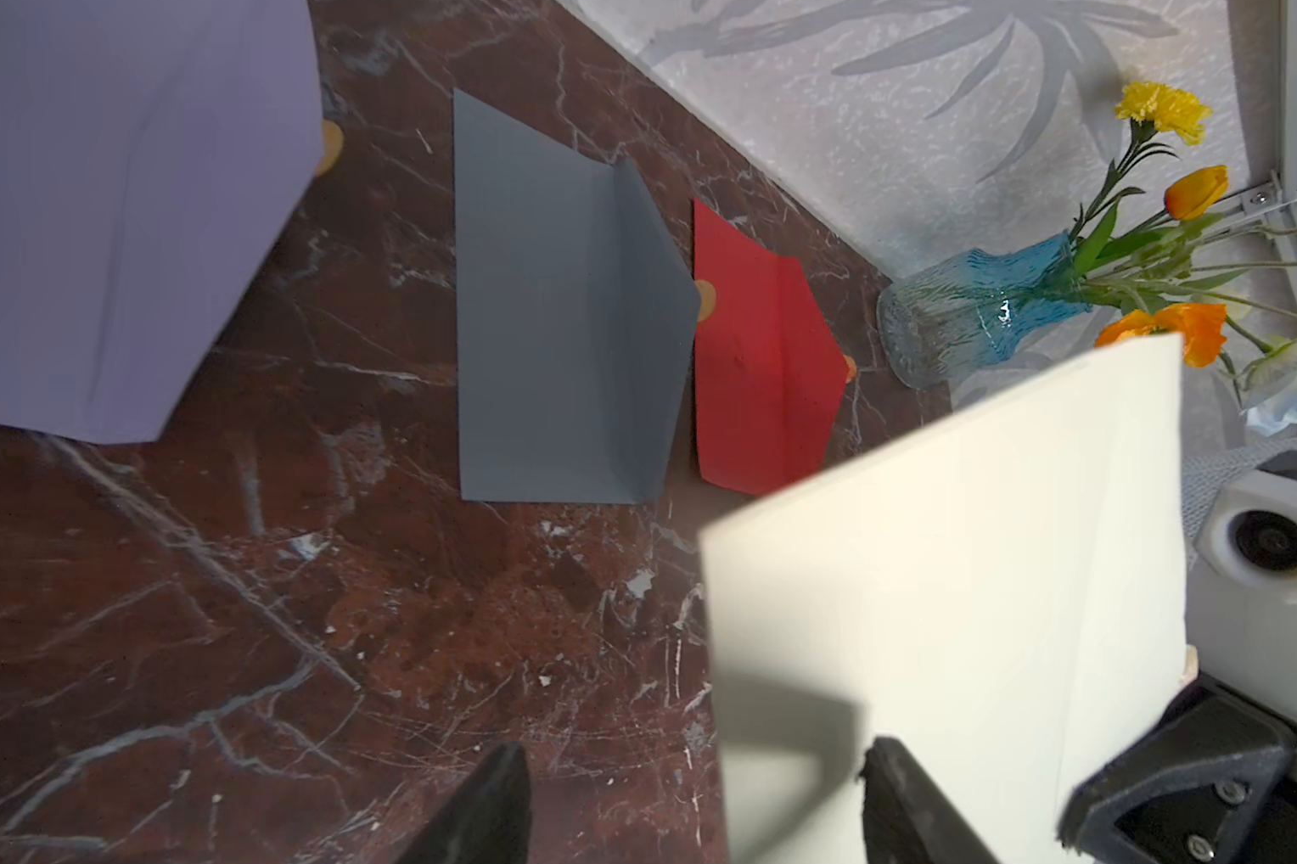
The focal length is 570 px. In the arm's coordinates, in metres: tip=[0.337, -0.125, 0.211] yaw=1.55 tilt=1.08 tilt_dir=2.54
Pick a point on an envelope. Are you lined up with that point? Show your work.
Envelope: pixel (945, 601)
Spot straight below the gripper: (697, 769)
Error right in the picture ≈ 0.034 m
Error up in the picture ≈ 0.026 m
Picture right, in the arm's axes = (cos(yaw), sin(yaw)) = (cos(1.55), sin(1.55)) = (0.021, 1.000)
Picture up, in the arm's axes = (-sin(yaw), cos(yaw)) = (-1.000, 0.021)
Move = error right × picture right + error up × picture up = 0.034 × (0.021, 1.000) + 0.026 × (-1.000, 0.021) = (-0.025, 0.035) m
New position = tip + move = (0.337, -0.125) + (-0.025, 0.035) = (0.312, -0.090) m
Length of the move = √((-0.025)² + 0.035²) = 0.043 m
Lined up (within 0.02 m)? 0.043 ≥ 0.02, so no
